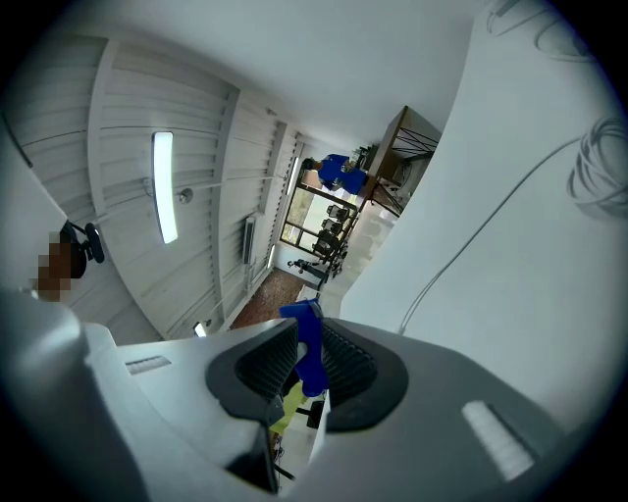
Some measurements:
Input: Does the spot at pixel (271, 131) fall at a range of less than 4 m from the camera? Write 1 for yes and 0 for no.
Output: 1
Input: depth from camera for the spot at pixel (442, 175)
[meters]
Output: 0.24
Input: Can you tell me whether the spot at pixel (293, 292) or the spot at pixel (237, 283) is closer to the camera?
Output: spot at pixel (237, 283)
Input: How far away from the viewer does the spot at pixel (226, 326) sit? [meters]
Output: 3.97
Input: How far away from the viewer does the spot at pixel (209, 199) sit? [meters]
Output: 2.17
Input: How far is the spot at pixel (257, 318) from me, looking through this camera? [meters]
Output: 4.39
